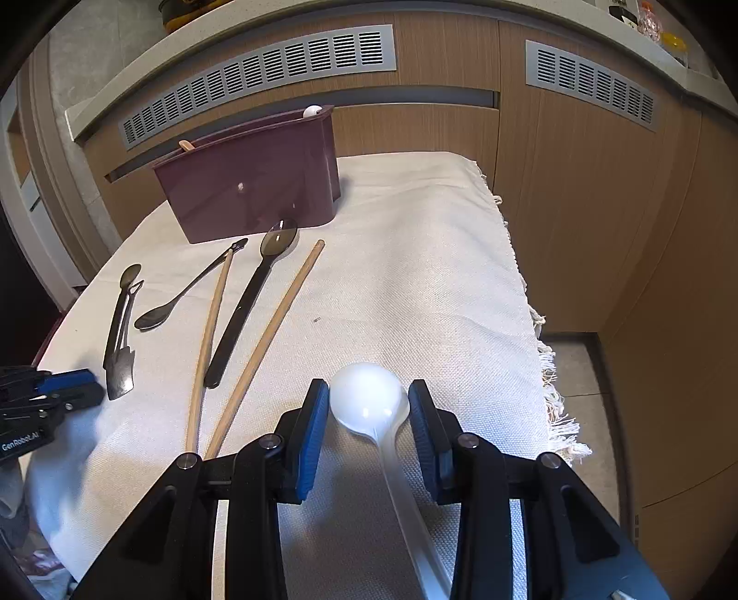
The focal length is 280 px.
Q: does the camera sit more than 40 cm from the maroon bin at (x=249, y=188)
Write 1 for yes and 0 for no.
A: 0
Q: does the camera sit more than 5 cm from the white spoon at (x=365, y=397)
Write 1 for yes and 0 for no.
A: 1
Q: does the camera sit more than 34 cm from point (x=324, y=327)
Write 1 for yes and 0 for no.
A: 0
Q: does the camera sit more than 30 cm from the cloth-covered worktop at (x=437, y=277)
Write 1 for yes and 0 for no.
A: 0
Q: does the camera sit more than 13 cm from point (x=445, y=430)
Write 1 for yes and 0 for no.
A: 0
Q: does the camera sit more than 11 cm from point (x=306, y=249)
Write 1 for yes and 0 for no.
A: 1
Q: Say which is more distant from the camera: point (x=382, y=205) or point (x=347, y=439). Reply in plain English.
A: Point (x=382, y=205), it's more distant.
